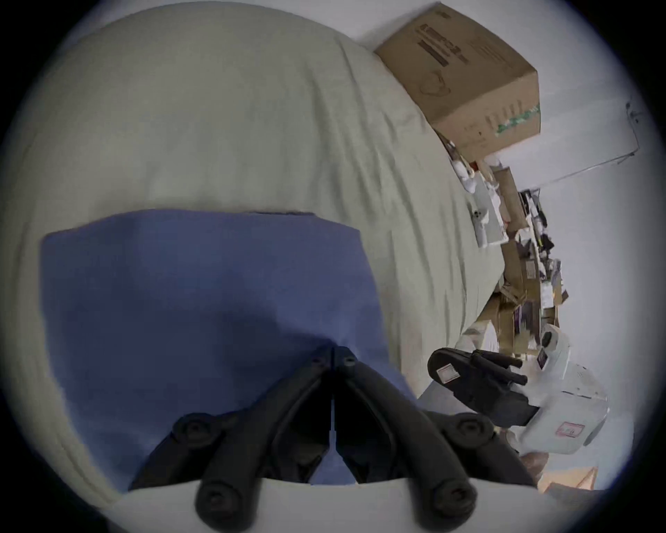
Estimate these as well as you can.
Looking at pixel x=267, y=331 and pixel x=300, y=192, the camera sits closer to pixel x=267, y=331.
In camera coordinates, pixel x=322, y=115 has a depth of 192 millimeters.
Comparing pixel x=451, y=133 and pixel x=235, y=158, the more distant object is pixel x=451, y=133.
The scene depth at pixel x=444, y=121 is 496 millimeters.
From the lens, pixel x=485, y=360 is about 133 millimeters away.
